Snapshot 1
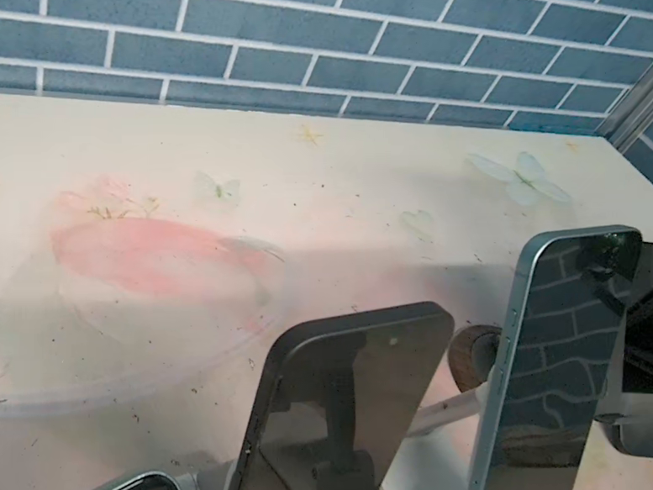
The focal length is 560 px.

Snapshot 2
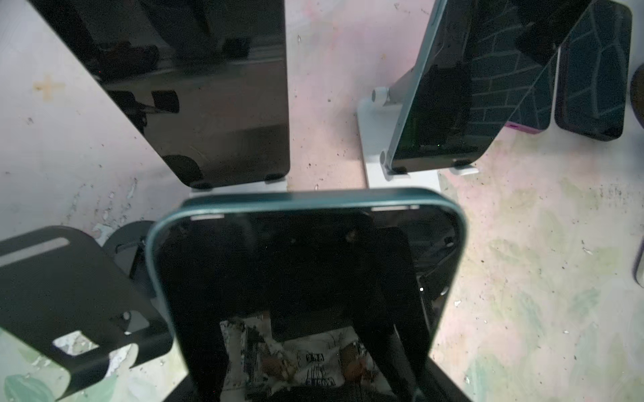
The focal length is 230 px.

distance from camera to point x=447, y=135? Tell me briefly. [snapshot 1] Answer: The distance from the camera to point x=447, y=135 is 717 millimeters.
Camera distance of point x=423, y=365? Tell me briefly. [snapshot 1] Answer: In camera coordinates, point x=423, y=365 has a depth of 210 millimeters.
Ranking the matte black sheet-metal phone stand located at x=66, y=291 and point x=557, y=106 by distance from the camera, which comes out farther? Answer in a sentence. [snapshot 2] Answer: Between point x=557, y=106 and the matte black sheet-metal phone stand located at x=66, y=291, the one that lies farther from the camera is point x=557, y=106.
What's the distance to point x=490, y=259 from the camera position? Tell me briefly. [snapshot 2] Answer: The depth at point x=490, y=259 is 216 millimeters.
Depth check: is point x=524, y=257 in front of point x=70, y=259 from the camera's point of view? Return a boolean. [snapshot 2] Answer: False
